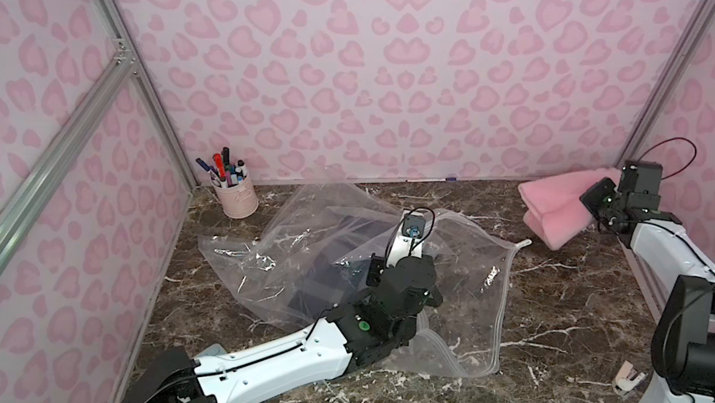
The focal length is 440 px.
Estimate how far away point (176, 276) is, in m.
1.047
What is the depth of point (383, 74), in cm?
103.0
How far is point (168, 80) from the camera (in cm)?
102.6
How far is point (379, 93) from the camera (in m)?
1.062
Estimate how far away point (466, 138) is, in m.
1.173
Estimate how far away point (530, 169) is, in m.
1.244
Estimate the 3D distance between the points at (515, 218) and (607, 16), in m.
0.495
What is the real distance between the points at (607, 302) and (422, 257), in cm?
54.5
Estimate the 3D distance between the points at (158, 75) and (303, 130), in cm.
35.1
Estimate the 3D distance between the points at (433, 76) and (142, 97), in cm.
67.5
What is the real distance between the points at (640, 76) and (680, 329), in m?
0.743
